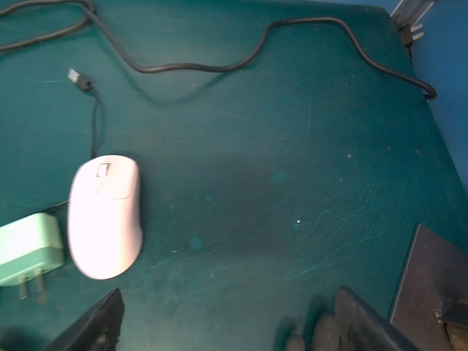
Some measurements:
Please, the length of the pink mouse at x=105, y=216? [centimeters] Estimated 11.3 centimeters.
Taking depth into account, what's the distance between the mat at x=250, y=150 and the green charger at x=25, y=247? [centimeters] Looks like 24.0 centimeters.
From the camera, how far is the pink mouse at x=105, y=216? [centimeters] The camera is 19.7 centimeters from the pink mouse at x=105, y=216.
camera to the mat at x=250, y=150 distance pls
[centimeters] It's about 27.4 centimeters away.
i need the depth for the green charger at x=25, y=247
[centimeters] That's 18.8 centimeters.
